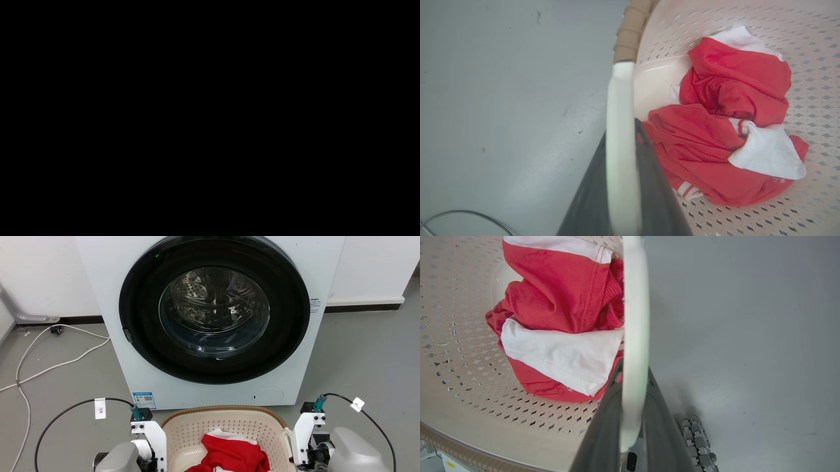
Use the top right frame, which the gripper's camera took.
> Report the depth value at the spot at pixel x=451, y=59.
Estimated at 0.429 m.
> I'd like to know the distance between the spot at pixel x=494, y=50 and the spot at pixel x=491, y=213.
Roughly 0.441 m.
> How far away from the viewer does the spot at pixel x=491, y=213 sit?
It's about 0.394 m away.
